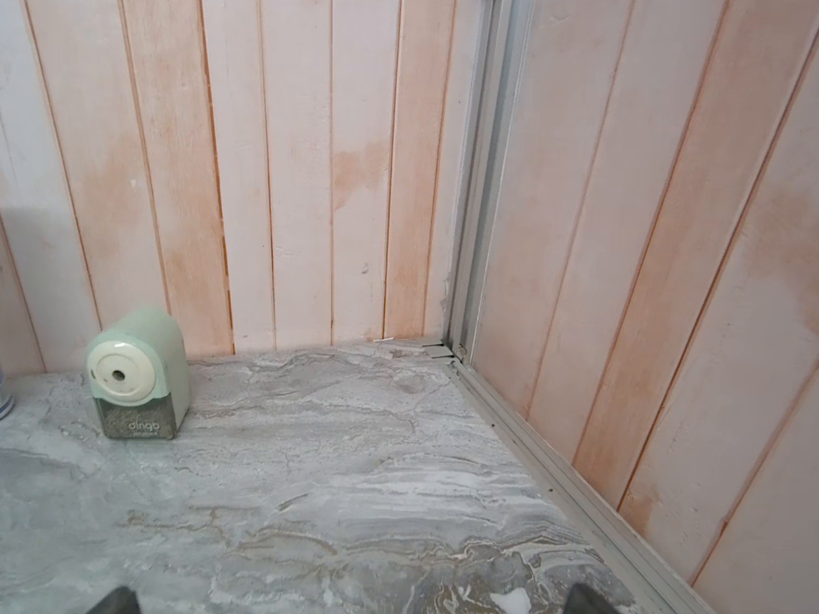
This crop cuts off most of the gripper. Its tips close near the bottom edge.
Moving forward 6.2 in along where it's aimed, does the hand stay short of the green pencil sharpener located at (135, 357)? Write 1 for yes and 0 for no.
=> 1
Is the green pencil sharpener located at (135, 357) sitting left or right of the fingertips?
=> Left
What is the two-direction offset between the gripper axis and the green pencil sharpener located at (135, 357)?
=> Left 6.3 in, down 1.9 in
